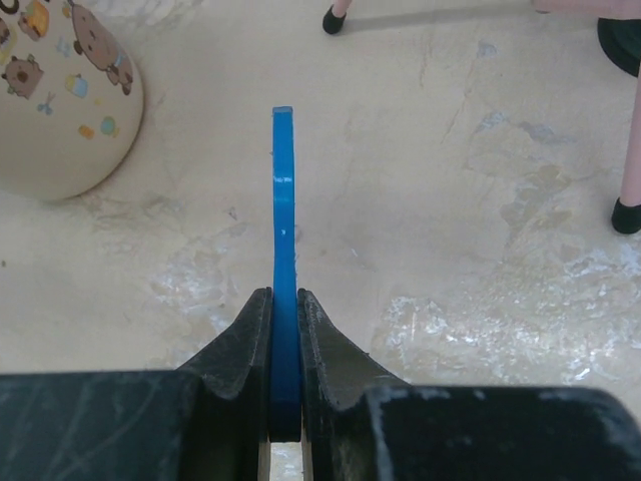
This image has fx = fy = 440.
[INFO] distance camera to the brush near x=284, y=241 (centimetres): 15.1
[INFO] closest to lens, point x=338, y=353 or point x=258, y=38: point x=338, y=353
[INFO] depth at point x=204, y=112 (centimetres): 45.7
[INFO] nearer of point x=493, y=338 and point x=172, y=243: point x=493, y=338
